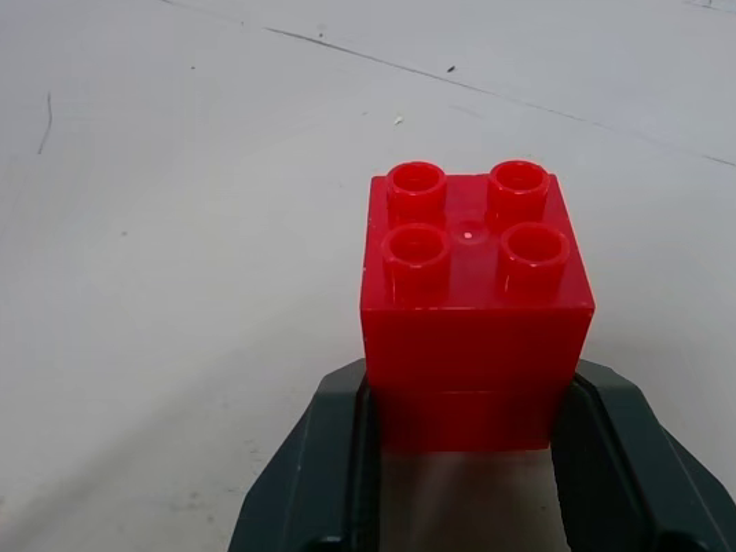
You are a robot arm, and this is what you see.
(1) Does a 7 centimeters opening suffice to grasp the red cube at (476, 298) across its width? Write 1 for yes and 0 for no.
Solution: 1
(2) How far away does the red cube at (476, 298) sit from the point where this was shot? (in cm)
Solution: 7.3 centimeters.
